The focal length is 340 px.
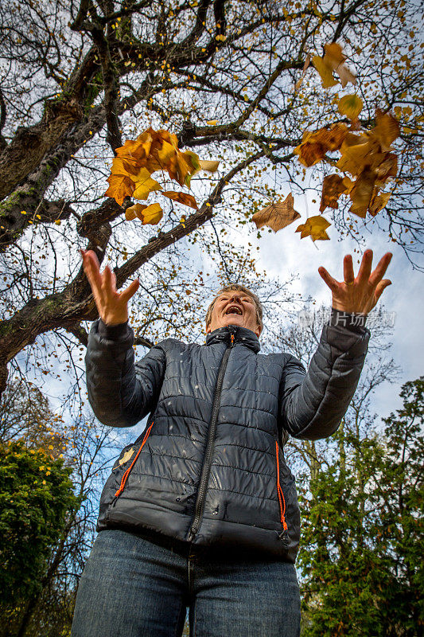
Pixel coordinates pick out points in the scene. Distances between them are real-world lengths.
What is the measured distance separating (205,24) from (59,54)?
2676 mm

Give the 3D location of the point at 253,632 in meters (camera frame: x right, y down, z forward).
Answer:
(0.11, 0.86, 0.94)

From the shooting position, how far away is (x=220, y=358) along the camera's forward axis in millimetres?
1584

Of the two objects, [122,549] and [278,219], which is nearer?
[122,549]

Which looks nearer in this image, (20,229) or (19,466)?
(20,229)

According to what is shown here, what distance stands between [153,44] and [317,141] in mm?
6152

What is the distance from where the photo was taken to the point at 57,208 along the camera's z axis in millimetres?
6070

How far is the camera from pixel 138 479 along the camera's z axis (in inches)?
45.2

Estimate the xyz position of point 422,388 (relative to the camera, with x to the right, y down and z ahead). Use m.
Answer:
(3.46, 1.16, 5.62)

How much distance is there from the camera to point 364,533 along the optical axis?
473 centimetres

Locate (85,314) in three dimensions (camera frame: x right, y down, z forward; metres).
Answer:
(-1.73, -0.05, 4.68)

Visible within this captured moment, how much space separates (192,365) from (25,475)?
609cm

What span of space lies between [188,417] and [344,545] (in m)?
4.77

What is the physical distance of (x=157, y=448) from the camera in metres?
1.24

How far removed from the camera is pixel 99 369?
3.99 ft

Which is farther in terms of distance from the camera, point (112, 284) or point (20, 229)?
point (20, 229)

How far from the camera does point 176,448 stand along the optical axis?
3.98 ft

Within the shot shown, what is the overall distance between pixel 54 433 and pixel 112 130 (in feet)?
19.2

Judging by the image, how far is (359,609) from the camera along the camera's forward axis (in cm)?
401

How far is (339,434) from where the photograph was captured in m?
5.83

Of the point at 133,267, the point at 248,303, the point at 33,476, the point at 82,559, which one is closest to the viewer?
the point at 248,303

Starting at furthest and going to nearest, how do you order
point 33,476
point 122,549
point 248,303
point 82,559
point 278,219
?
point 82,559 → point 33,476 → point 248,303 → point 278,219 → point 122,549

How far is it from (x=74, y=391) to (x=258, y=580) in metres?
5.93
